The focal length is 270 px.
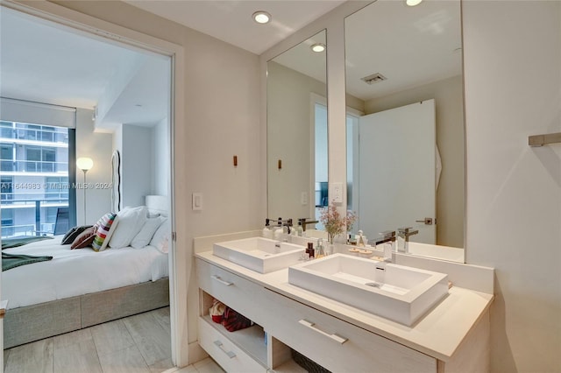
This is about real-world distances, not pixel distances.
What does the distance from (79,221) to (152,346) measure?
132 inches

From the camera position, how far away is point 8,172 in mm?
3986

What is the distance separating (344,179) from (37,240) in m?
4.01

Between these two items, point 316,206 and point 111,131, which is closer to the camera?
point 316,206

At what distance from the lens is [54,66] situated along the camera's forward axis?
304 cm

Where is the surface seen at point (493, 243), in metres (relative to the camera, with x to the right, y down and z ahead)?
(0.90, 0.24, 1.16)

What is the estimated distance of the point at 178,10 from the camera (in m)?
1.71

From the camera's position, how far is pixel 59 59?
2.89m

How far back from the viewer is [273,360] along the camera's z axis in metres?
1.39

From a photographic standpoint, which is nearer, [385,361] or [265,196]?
[385,361]

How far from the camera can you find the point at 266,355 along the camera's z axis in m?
1.48

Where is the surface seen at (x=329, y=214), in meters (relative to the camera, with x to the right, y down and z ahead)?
(0.30, 0.18, 1.70)

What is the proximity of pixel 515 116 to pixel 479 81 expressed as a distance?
0.69 ft

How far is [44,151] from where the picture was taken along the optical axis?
4363 millimetres

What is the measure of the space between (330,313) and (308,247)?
0.61 m

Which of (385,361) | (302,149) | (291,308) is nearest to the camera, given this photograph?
(385,361)

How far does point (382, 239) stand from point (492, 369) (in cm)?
68

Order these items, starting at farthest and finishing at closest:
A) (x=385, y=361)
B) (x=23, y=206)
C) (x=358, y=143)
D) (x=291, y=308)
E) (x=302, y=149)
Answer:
(x=23, y=206) → (x=302, y=149) → (x=358, y=143) → (x=291, y=308) → (x=385, y=361)

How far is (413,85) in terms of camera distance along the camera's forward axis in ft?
4.88

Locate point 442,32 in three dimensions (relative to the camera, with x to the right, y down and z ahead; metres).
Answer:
(0.79, -0.75, 1.33)

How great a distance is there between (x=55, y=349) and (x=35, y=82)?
3242 mm

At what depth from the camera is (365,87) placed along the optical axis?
1.67 m
